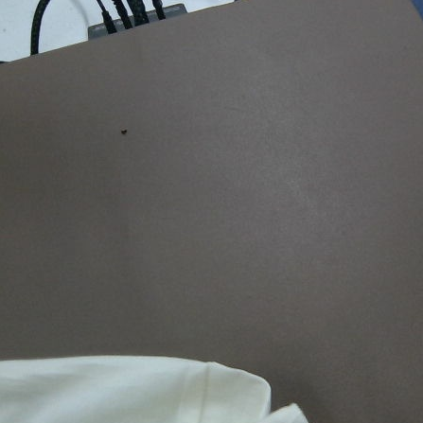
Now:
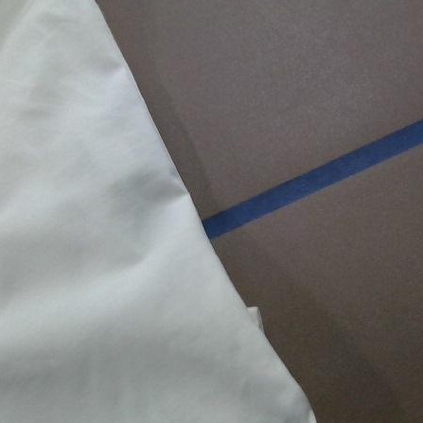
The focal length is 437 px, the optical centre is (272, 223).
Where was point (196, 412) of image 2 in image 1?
out of view
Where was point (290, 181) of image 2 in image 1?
out of view
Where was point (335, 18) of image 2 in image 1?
out of view
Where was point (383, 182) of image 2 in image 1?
out of view
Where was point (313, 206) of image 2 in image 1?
out of view
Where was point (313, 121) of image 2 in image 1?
out of view
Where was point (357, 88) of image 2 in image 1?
out of view
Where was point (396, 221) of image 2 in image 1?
out of view
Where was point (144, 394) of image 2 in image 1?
out of view
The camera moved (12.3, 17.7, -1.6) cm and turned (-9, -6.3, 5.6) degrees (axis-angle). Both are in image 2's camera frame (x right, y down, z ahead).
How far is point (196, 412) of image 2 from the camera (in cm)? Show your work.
Same point in image 1: out of view, so can't triangulate
Depth ≈ 17.2 cm
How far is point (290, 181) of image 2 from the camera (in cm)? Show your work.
Same point in image 1: out of view, so can't triangulate
Depth ≈ 19.6 cm
